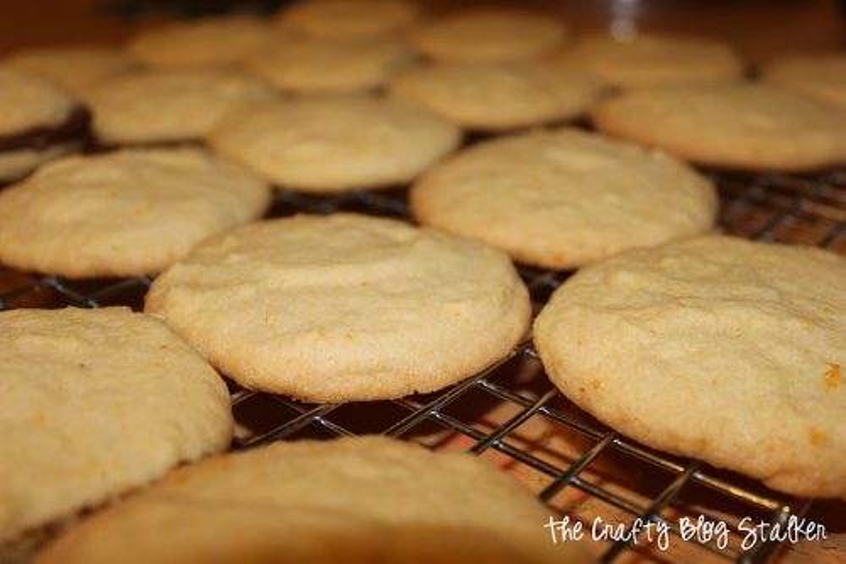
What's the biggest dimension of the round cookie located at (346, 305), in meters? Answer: I'd put the round cookie located at (346, 305) at 0.067 meters.
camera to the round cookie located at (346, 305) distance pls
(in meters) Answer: Depth: 0.219 meters.
